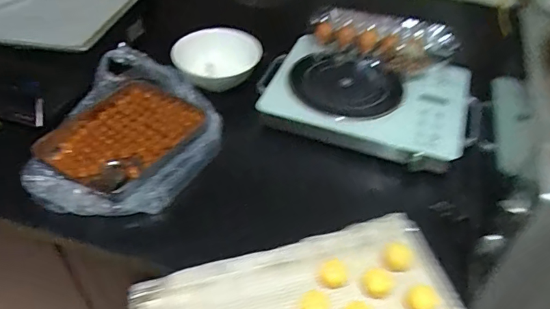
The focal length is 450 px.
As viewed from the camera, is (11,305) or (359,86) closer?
(359,86)

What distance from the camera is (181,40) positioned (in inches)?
36.68

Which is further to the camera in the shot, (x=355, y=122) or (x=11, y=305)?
(x=11, y=305)

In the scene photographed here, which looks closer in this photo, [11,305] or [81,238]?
[81,238]

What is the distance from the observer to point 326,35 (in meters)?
0.916

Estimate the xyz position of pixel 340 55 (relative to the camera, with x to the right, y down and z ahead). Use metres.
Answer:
(0.133, -0.202, 0.924)

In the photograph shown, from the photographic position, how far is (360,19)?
882 millimetres

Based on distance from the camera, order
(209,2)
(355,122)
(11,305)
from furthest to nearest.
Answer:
(11,305), (209,2), (355,122)

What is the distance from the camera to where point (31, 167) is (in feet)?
2.440

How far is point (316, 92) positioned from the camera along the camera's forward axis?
2.984 ft

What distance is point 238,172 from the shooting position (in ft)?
2.574

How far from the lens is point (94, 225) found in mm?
716

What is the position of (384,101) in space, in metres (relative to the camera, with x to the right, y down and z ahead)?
(0.208, -0.101, 0.861)

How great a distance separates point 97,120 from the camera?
33.12 inches

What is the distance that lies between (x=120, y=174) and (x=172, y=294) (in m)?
0.371

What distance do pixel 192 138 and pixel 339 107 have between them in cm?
30.0

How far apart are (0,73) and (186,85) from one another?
34.4 centimetres

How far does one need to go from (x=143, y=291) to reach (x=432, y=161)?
0.513 metres

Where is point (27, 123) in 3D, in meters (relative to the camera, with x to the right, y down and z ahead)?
(-0.472, -0.059, 0.866)

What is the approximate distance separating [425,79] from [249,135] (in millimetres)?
382

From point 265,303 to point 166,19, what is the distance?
873 mm

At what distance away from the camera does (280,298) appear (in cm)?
45.9

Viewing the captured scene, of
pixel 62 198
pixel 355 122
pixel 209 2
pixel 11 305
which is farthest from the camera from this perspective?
pixel 11 305
